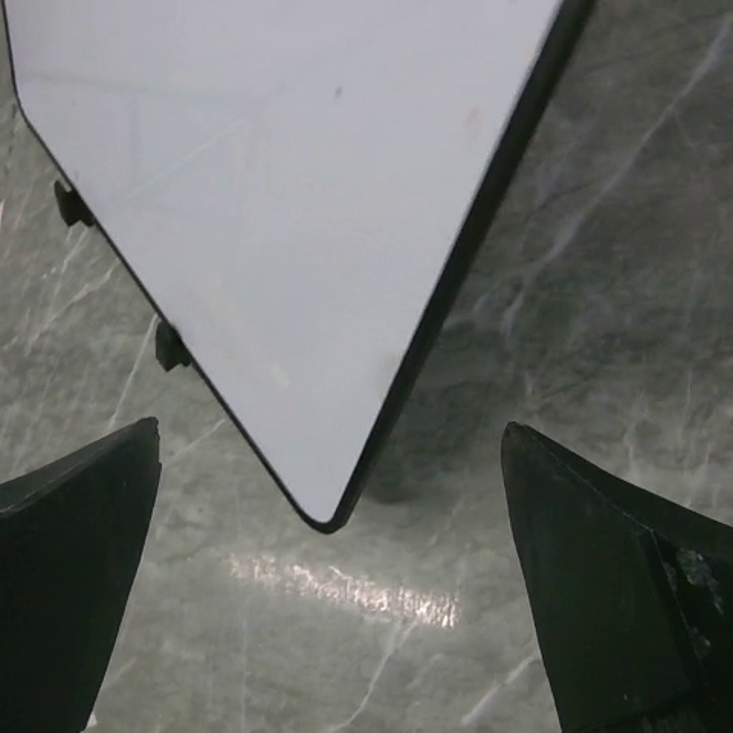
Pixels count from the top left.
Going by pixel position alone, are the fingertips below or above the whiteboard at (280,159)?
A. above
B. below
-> B
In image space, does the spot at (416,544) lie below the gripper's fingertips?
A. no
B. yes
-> B
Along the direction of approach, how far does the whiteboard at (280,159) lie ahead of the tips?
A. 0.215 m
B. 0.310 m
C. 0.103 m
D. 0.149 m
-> C
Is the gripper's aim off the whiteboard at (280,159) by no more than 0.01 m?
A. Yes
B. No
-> B
